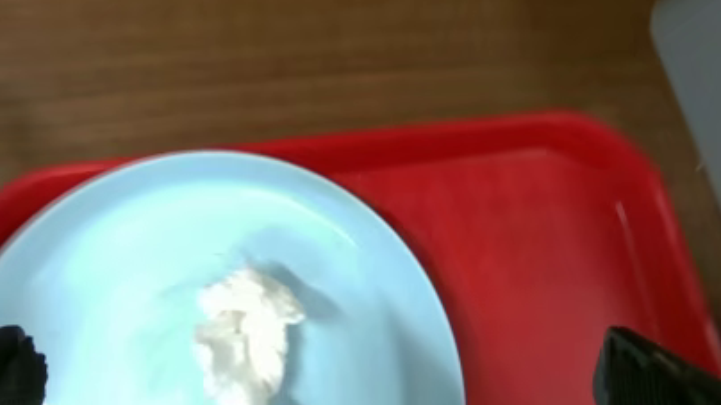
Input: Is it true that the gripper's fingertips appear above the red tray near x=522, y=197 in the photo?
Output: No.
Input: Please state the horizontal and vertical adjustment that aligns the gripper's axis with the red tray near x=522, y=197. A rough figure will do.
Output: Right: 91 mm / down: 59 mm.
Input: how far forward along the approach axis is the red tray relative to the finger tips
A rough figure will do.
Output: 152 mm.
